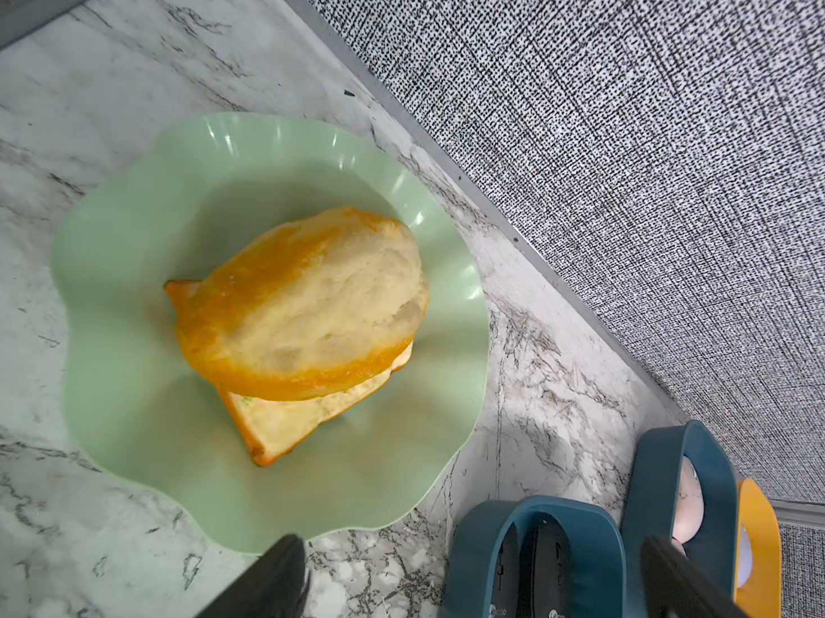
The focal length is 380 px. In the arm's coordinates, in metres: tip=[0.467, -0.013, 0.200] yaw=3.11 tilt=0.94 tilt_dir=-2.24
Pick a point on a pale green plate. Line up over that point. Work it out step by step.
Pale green plate: pixel (231, 175)
Where the gripper would land: (297, 492)
Offset right in the picture ≈ -0.051 m
Offset up in the picture ≈ 0.158 m
Picture right, in the arm's axes = (cos(yaw), sin(yaw)) = (cos(3.11), sin(3.11)) = (-1.000, 0.032)
Picture up, in the arm's axes = (-sin(yaw), cos(yaw)) = (-0.032, -1.000)
Move = offset right * picture right + offset up * picture up = -0.051 * (-1.000, 0.032) + 0.158 * (-0.032, -1.000) = (0.046, -0.160) m
New position = tip + move = (0.467, -0.013) + (0.046, -0.160) = (0.513, -0.173) m
Distance to move = sqrt(0.046^2 + (-0.160)^2) = 0.166 m
Lined up to begin with (within 0.02 m)? 0.166 >= 0.02, so no
